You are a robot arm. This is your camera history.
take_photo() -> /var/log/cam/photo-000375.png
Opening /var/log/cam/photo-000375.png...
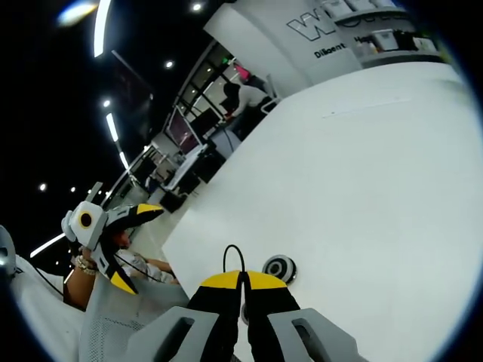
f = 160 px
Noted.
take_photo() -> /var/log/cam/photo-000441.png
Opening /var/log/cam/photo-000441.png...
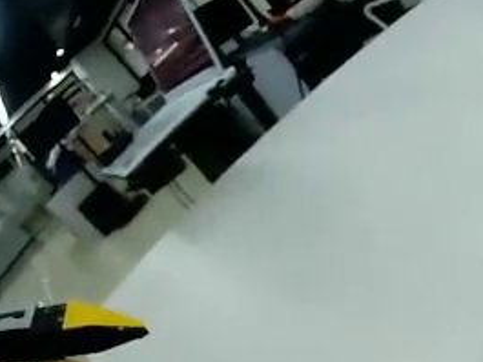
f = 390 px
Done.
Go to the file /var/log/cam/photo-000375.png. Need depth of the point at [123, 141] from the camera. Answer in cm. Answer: The estimated depth of the point at [123, 141] from the camera is 347cm.
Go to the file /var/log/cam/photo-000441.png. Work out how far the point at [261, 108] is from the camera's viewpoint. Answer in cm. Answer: The point at [261, 108] appears at a camera distance of 81cm.
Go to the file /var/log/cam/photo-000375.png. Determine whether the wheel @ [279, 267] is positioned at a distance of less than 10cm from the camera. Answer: no
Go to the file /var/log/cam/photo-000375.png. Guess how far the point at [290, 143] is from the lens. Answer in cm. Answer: The distance from the camera to the point at [290, 143] is 42cm.
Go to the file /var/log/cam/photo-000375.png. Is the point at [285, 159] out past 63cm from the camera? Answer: no
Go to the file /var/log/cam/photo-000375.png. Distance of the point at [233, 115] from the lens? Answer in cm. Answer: Relative to the camera, the point at [233, 115] sits at a depth of 204cm.
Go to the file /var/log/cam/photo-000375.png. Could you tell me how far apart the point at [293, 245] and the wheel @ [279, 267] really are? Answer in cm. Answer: The estimated distance from the wheel @ [279, 267] to the point at [293, 245] is 4cm.
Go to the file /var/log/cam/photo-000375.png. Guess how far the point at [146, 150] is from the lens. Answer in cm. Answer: The range from the camera to the point at [146, 150] is 463cm.
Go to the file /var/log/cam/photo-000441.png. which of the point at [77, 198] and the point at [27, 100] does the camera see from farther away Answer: When the point at [77, 198] and the point at [27, 100] are compared by camera distance, the farther is the point at [27, 100].
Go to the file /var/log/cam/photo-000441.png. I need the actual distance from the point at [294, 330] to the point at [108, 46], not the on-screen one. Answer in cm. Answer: Between the point at [294, 330] and the point at [108, 46], the distance is 573cm.
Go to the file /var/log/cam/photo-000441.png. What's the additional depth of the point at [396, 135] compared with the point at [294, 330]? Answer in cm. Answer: Relative to the camera, the point at [396, 135] is deeper than the point at [294, 330] by 14cm.
